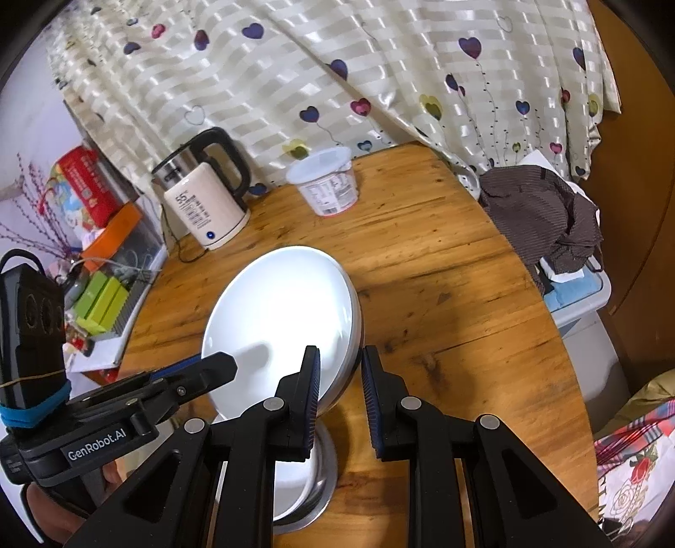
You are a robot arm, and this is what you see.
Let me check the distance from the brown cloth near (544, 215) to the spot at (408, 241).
Approximately 417 mm.
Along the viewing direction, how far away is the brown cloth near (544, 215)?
Approximately 442 mm.
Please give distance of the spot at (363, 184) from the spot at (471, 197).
Approximately 215 mm.
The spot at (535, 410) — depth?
Approximately 152 mm.
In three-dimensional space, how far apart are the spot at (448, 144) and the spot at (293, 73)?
Approximately 426 mm.
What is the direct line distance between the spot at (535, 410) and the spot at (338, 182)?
Approximately 393 mm.
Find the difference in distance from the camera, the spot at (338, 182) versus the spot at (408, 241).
Approximately 55 mm.
